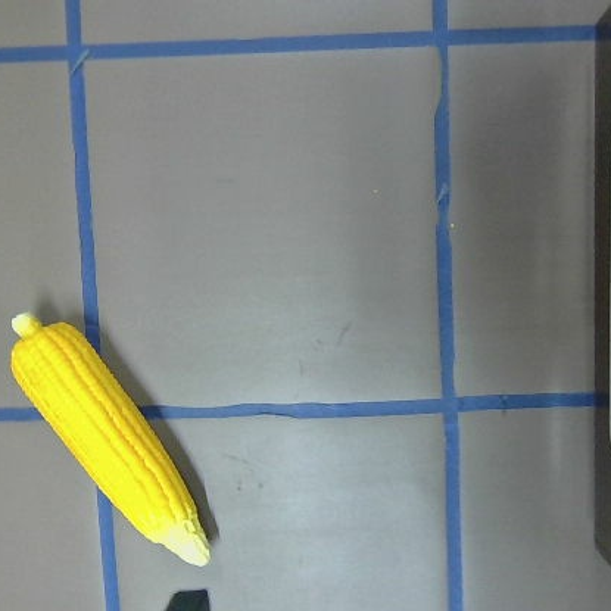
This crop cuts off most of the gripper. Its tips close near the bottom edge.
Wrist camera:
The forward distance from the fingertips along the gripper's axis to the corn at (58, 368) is 10.5 inches.
